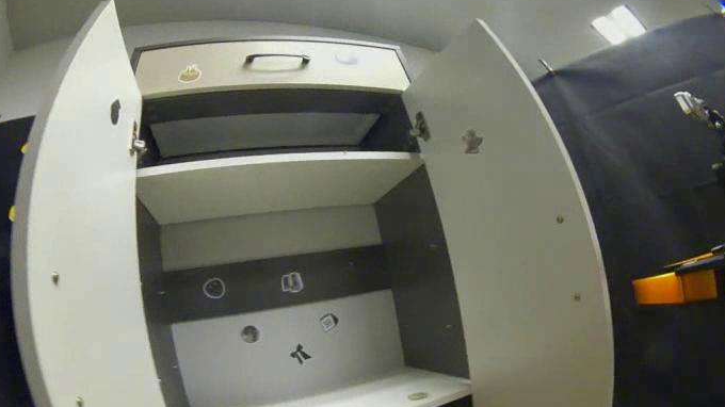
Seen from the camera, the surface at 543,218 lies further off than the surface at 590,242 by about 6.2 centimetres.
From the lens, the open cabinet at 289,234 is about 73.8 centimetres away.
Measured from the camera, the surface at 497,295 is 43.9 centimetres away.
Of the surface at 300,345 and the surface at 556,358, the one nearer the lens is the surface at 556,358.
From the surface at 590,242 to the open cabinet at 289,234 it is 59.4 centimetres.
